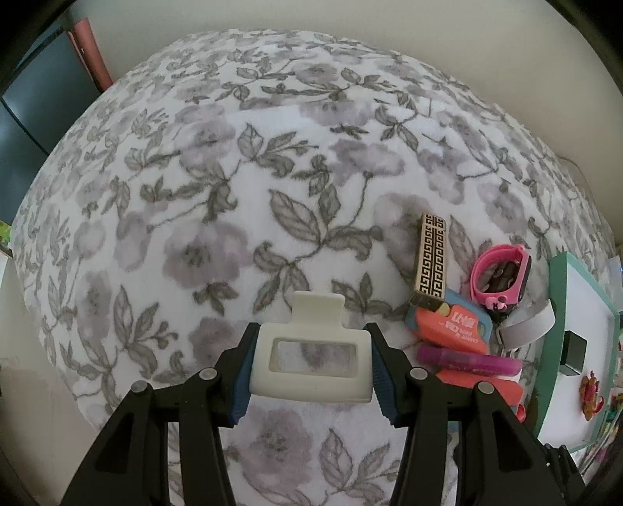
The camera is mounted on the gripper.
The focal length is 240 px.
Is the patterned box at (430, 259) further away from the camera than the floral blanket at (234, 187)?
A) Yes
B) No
B

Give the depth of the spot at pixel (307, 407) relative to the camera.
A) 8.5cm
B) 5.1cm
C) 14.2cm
C

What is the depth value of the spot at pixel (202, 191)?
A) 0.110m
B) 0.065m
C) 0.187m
C

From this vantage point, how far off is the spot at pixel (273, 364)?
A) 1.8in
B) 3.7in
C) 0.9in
B

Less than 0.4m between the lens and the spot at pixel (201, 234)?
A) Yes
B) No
A

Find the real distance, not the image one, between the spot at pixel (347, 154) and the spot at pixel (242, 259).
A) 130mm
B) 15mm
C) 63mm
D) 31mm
A

